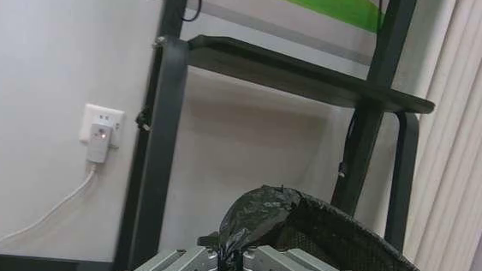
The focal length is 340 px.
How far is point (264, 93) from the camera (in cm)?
85.1
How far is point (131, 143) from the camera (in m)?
0.792
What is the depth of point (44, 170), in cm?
75.4
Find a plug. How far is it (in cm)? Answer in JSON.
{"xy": [100, 132], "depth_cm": 73.5}
